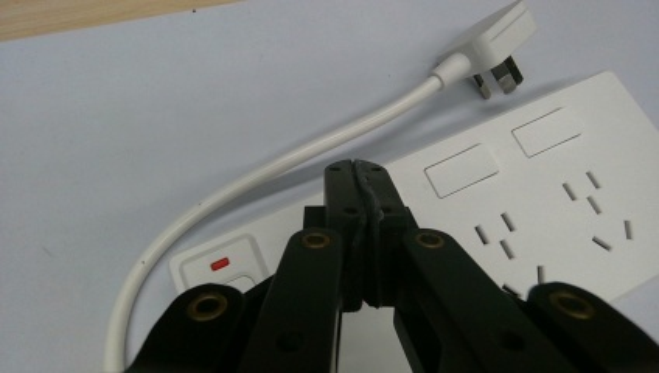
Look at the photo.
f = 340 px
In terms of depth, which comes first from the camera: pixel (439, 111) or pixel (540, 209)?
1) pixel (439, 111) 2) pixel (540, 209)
2
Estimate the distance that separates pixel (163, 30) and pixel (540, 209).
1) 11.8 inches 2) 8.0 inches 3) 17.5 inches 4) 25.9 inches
2
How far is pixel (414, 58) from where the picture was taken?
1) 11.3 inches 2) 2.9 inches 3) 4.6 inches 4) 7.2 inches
4
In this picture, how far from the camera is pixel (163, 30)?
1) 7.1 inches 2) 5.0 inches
1
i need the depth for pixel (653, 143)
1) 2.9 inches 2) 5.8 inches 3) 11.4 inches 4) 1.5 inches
2
